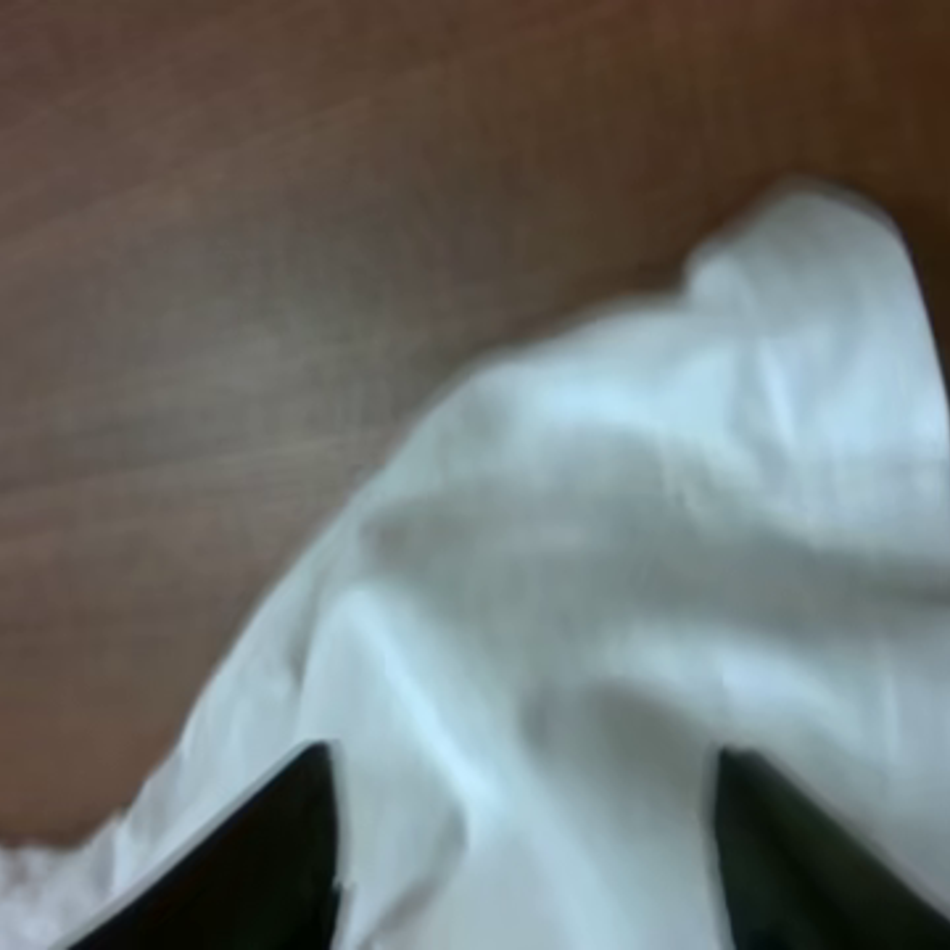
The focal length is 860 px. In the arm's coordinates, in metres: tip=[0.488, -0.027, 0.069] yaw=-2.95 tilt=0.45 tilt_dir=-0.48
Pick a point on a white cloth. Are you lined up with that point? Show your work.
White cloth: at (634, 579)
Where the gripper would land: (671, 619)
Gap right in the image ≈ -0.008 m
Gap up in the image ≈ 0.006 m
Image right, in the arm's axes = (cos(yaw), sin(yaw)) = (cos(-2.95), sin(-2.95)) = (-0.982, -0.190)
Image up, in the arm's axes = (-sin(yaw), cos(yaw)) = (0.190, -0.982)
Move = gap right · image right + gap up · image up = -0.008 · (-0.982, -0.190) + 0.006 · (0.190, -0.982) = (0.009, -0.004) m
Target = tip + move = (0.488, -0.027) + (0.009, -0.004) = (0.497, -0.031) m
Length of the move = √(0.009² + (-0.004)²) = 0.010 m
Lined up (within 0.02 m)? 0.010 < 0.02, so yes
